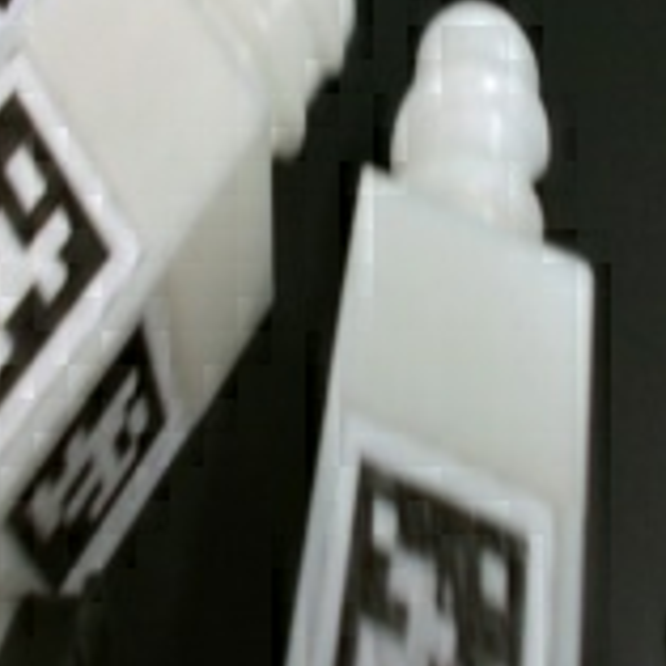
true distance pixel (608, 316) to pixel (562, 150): 0.8 inches
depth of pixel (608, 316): 4.6 inches
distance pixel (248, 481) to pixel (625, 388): 2.5 inches
